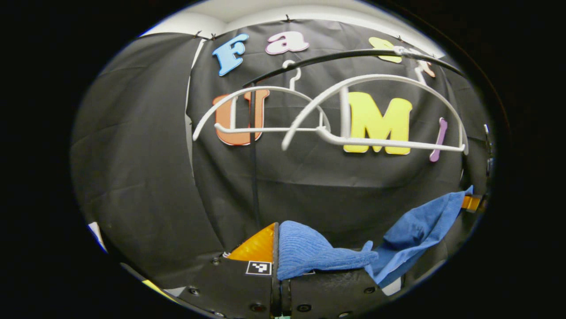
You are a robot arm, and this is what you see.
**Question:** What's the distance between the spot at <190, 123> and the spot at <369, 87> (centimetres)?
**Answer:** Straight line: 91.7 centimetres.

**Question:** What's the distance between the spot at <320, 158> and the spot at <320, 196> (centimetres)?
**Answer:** Straight line: 18.7 centimetres.

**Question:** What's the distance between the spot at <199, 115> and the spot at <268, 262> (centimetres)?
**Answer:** Straight line: 77.3 centimetres.

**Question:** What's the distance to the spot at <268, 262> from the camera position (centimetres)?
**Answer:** I'd estimate 6.7 centimetres.

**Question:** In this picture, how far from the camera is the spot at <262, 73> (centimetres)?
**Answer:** The spot at <262, 73> sits about 52.1 centimetres away.

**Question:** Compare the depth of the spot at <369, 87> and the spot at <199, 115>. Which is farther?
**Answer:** The spot at <199, 115> is further.

